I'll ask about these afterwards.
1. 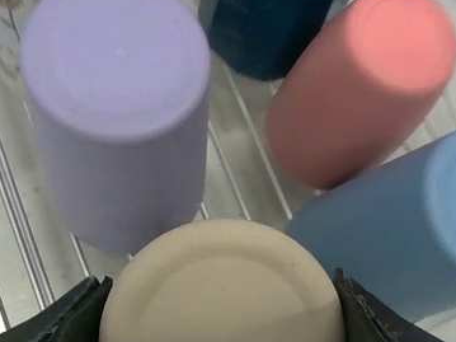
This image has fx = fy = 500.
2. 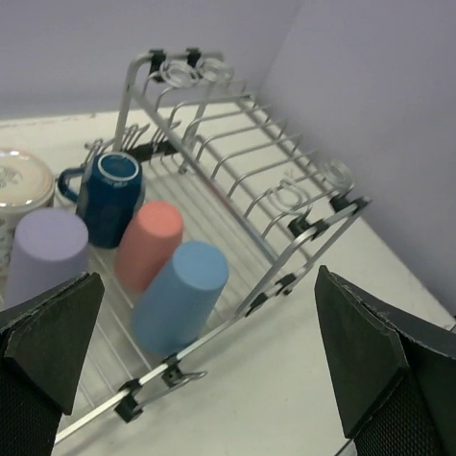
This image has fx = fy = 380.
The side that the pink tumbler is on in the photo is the left.
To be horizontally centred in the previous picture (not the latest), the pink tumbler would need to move left.
